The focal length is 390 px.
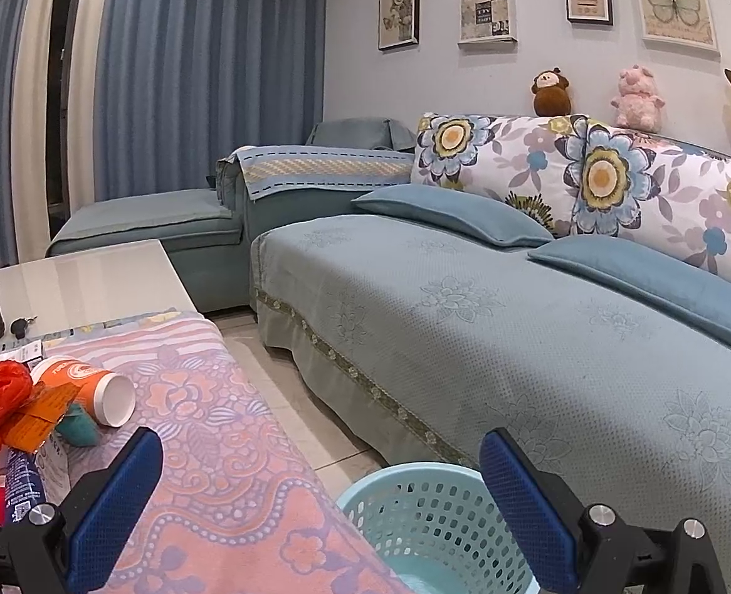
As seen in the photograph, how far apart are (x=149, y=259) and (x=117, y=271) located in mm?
113

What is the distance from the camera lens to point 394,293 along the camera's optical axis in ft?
2.261

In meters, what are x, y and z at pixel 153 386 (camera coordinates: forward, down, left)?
(0.369, 0.096, 0.231)

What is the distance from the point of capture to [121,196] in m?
1.915

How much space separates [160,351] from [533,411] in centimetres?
48.7

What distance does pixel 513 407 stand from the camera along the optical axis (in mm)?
483

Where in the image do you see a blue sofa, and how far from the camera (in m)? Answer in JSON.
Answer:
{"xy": [515, 345], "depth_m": 0.510}

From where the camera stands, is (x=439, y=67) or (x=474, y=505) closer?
(x=474, y=505)

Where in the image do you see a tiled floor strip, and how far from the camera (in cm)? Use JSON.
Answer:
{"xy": [301, 397], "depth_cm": 103.9}

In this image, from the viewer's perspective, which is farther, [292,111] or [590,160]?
[292,111]

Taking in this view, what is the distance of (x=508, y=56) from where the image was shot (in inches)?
50.54

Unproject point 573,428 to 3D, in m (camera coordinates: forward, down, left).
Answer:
(0.409, 0.155, -0.262)

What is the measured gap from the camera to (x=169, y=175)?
6.724 ft

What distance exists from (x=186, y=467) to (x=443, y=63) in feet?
6.126

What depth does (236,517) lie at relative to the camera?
0.234 meters

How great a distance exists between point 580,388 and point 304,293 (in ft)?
2.290

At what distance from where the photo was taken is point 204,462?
0.928ft

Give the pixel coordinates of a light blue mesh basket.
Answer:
(439, 547)

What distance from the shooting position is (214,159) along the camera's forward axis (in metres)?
2.176

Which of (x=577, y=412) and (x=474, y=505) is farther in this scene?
(x=474, y=505)

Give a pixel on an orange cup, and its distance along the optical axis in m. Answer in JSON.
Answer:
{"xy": [88, 391], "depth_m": 0.280}
